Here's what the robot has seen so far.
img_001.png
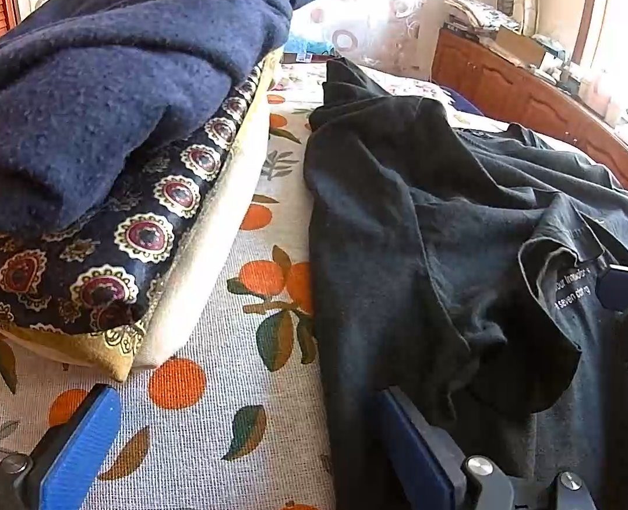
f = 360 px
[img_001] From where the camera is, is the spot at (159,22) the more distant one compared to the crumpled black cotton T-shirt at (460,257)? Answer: No.
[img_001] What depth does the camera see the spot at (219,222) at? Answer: About 148 mm.
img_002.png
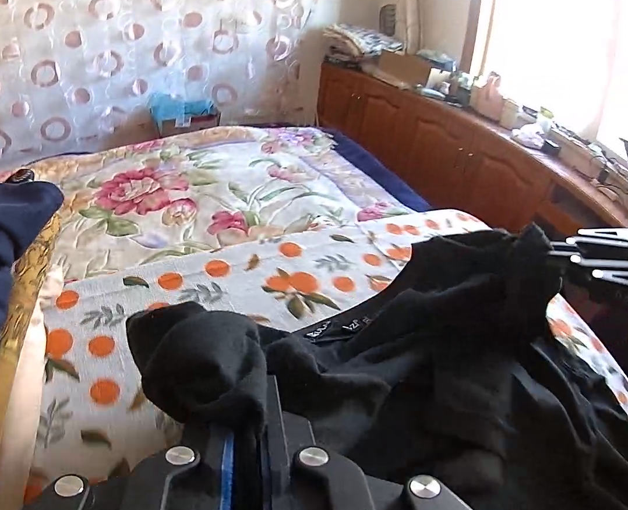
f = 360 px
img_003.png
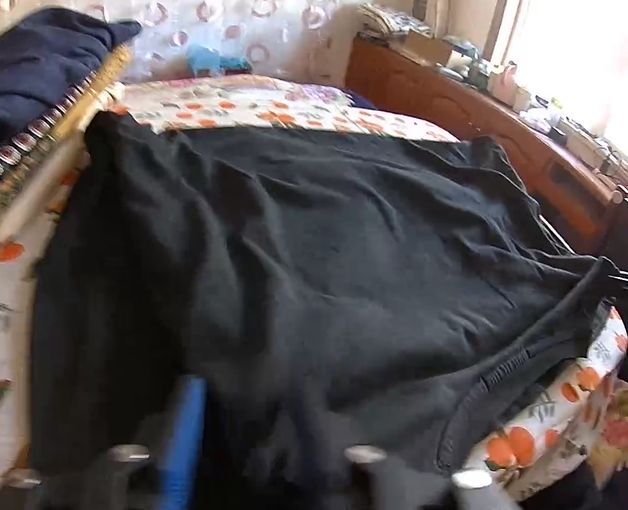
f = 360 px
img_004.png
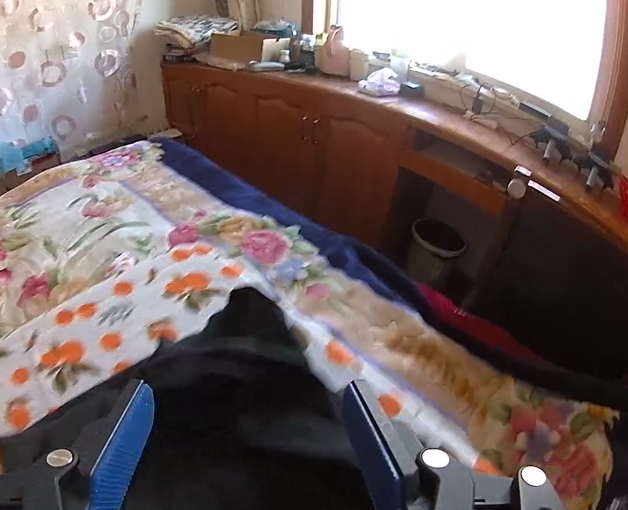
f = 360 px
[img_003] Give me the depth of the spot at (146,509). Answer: About 51 mm.
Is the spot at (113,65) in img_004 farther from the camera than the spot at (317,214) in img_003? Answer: Yes.
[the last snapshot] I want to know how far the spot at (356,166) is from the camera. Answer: About 1295 mm.
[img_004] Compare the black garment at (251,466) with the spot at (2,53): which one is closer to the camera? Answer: The black garment at (251,466).
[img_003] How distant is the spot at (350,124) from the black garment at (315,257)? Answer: About 308 mm.
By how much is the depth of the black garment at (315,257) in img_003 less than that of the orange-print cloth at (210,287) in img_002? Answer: 77 mm.
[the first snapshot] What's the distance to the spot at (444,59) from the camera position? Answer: About 1851 mm.
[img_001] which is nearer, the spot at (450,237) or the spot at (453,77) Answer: The spot at (450,237).
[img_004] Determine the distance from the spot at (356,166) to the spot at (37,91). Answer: About 1537 mm.
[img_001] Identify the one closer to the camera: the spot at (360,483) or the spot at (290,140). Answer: The spot at (360,483).
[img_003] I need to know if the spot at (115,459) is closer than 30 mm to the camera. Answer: No.
